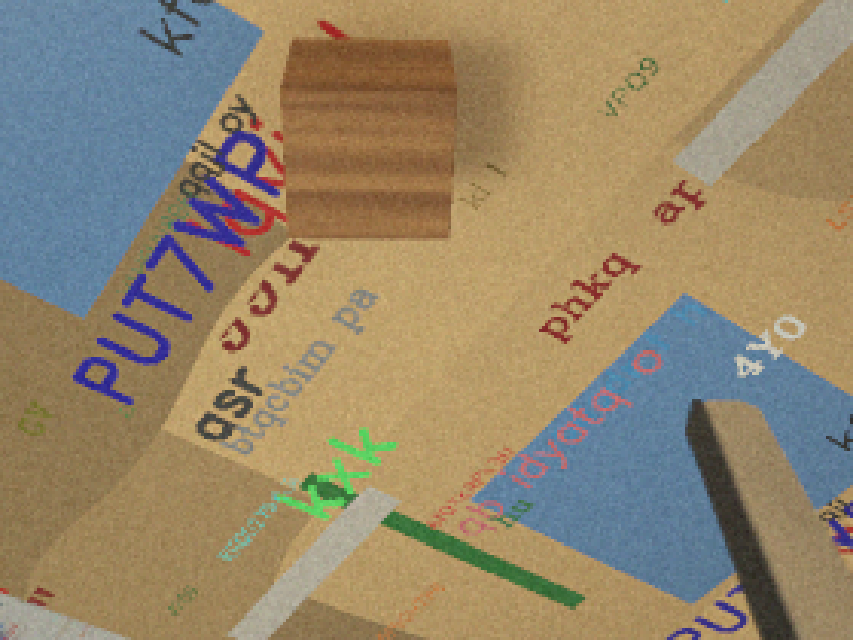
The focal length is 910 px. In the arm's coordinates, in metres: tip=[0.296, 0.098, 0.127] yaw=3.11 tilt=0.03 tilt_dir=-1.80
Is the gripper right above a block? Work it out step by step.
Block: at (370, 138)
Where the gripper would land: (343, 121)
Error right in the image ≈ 0.005 m
Error up in the image ≈ -0.004 m
Image right, in the arm's axes = (cos(yaw), sin(yaw)) = (cos(3.11), sin(3.11)) = (-1.000, 0.032)
Image up, in the arm's axes = (-sin(yaw), cos(yaw)) = (-0.032, -1.000)
Move = error right × image right + error up × image up = 0.005 × (-1.000, 0.032) + (-0.004) × (-0.032, -1.000) = (-0.005, 0.004) m
Target = tip + move = (0.296, 0.098) + (-0.005, 0.004) = (0.291, 0.102) m
Distance to move = √((-0.005)² + 0.004²) = 0.006 m
Lined up (within 0.02 m)? 0.006 < 0.02, so yes
